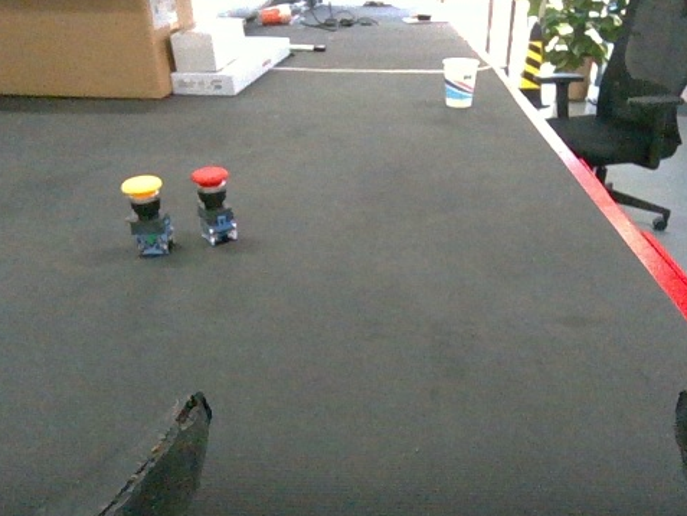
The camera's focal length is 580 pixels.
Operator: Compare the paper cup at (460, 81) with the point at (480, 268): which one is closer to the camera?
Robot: the point at (480, 268)
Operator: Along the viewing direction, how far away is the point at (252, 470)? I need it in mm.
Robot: 377 millimetres
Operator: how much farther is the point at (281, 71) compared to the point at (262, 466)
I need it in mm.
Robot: 1161 millimetres
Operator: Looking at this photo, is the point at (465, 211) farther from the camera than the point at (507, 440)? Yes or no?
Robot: yes
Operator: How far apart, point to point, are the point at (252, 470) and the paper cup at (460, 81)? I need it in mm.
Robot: 973 millimetres
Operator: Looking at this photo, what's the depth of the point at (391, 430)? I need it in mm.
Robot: 399 millimetres
